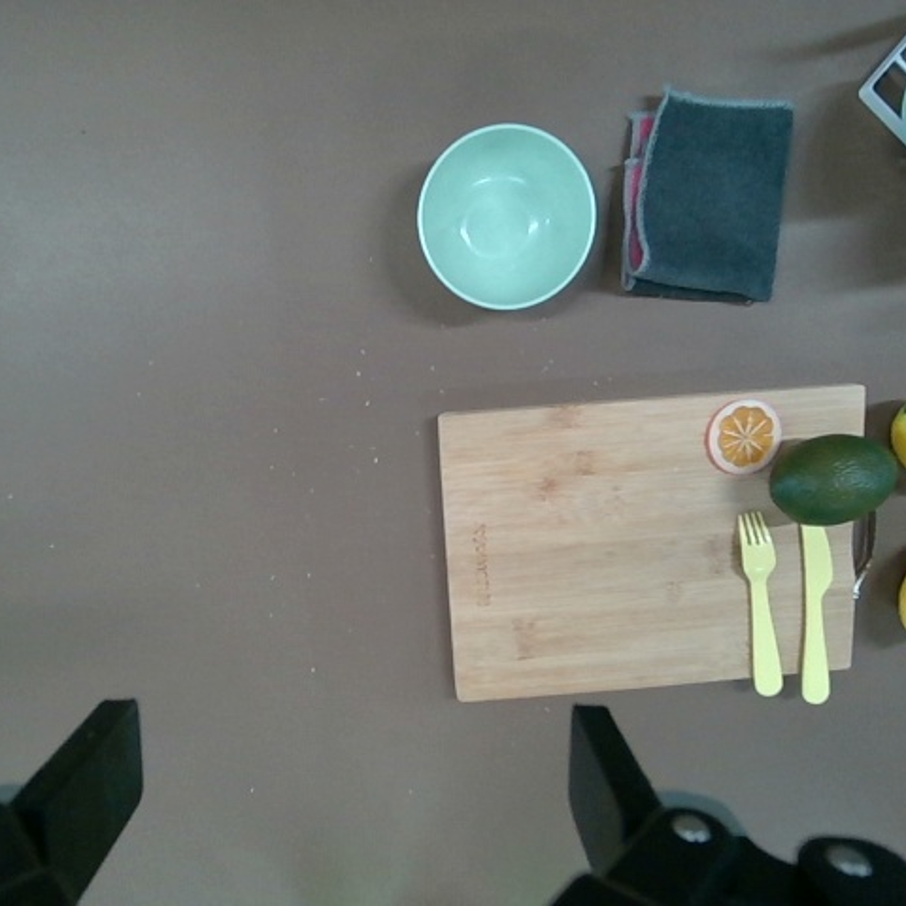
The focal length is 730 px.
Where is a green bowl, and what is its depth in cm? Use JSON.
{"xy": [508, 197], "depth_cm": 51.9}
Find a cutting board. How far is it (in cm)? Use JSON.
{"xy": [597, 580], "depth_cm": 57.8}
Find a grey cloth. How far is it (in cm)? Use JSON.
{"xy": [704, 218], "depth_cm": 51.8}
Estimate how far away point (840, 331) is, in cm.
55.6
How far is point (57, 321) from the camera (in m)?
0.55
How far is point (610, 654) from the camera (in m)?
0.59
